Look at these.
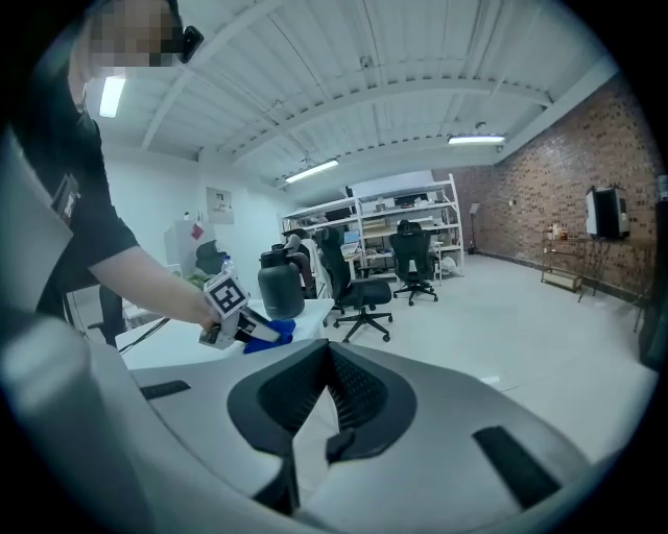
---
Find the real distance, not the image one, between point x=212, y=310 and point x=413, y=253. 2.15 meters
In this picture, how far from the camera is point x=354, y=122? 2.16 meters
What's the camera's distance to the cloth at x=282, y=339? 0.35 meters
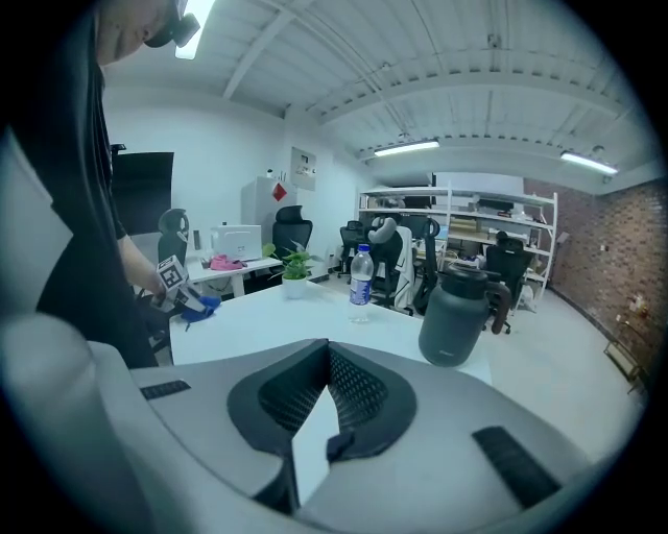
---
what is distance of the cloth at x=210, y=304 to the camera 0.48 meters
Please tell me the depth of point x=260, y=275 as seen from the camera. 1.54 meters
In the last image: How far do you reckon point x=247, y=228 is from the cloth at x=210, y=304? 0.71 meters
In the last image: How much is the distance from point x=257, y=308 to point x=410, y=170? 4.21 meters
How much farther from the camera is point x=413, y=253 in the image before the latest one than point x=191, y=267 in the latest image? 1.06 meters
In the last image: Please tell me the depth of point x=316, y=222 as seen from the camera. 2.68 meters
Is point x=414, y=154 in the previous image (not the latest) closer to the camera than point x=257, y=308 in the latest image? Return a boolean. false
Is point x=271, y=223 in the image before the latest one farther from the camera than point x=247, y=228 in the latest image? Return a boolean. true
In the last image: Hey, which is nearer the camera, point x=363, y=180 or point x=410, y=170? point x=410, y=170
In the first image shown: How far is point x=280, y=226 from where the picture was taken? 4.00 meters
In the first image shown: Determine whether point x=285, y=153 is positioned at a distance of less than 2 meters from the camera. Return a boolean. false
